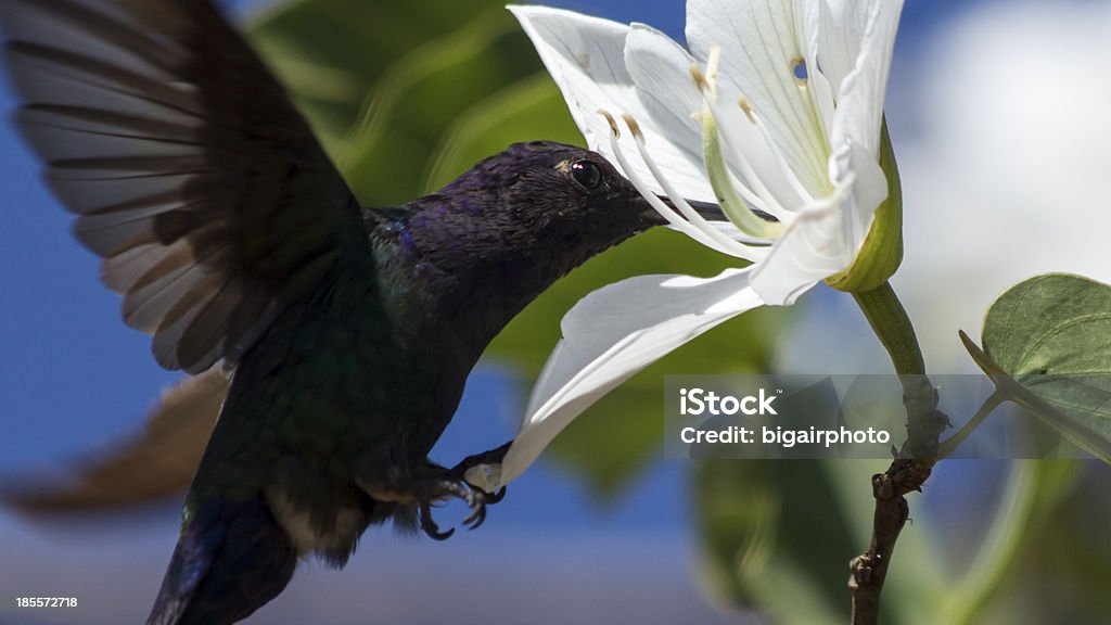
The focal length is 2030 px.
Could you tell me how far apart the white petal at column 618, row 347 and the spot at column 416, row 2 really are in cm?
10.5

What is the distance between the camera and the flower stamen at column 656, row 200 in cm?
21.8

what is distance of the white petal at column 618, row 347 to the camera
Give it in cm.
20.6

